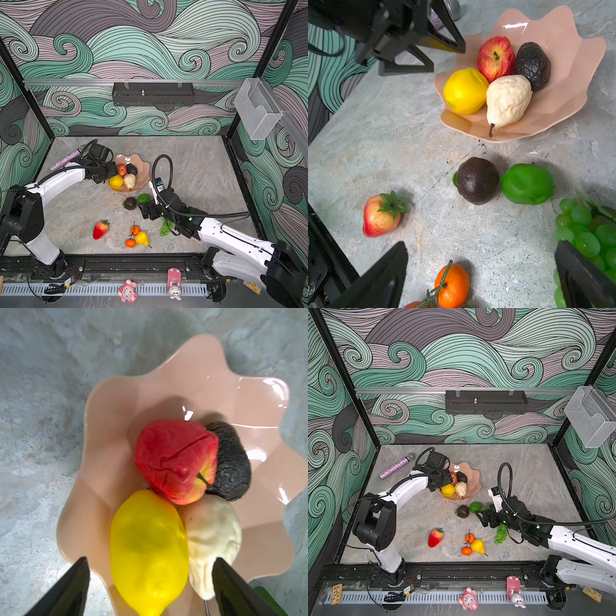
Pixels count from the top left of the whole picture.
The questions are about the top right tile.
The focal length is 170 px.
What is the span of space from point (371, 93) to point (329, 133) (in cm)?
15.6

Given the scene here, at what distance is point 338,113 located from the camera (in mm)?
553

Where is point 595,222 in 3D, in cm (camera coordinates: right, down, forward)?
(13.6, 6.5, 16.3)

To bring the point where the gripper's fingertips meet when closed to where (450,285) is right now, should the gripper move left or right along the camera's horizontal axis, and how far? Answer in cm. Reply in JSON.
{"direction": "left", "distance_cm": 2.2}

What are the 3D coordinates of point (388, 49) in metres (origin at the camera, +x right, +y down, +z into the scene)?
(-0.077, -0.104, 0.193)

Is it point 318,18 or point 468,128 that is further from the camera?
point 468,128

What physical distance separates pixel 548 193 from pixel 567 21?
0.249 m

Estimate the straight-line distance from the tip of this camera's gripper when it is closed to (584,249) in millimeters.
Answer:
109

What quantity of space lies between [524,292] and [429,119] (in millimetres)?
319

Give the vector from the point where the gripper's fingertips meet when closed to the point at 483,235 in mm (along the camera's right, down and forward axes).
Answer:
(21, 57, 146)

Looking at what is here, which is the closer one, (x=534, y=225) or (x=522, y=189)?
(x=522, y=189)

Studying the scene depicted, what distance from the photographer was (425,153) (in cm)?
34.6

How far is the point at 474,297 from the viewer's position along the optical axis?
0.710 feet

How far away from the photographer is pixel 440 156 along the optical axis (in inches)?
12.93

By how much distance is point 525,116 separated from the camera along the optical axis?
0.846 ft

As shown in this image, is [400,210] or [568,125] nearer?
[568,125]

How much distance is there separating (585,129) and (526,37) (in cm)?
19.0

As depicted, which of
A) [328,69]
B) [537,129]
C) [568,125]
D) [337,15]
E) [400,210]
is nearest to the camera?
[337,15]

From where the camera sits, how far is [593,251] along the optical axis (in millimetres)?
135

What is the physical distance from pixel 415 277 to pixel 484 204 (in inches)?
5.47

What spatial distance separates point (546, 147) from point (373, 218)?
274 mm

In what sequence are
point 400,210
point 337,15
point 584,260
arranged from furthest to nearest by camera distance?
point 400,210 > point 337,15 > point 584,260

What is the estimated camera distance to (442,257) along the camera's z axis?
253 mm

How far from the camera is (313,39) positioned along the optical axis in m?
0.519

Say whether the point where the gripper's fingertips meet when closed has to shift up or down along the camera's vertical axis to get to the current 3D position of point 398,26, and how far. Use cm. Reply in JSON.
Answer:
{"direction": "up", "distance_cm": 15.8}

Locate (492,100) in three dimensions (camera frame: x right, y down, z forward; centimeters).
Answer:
(4.4, -6.9, 23.6)

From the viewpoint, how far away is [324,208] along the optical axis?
404mm
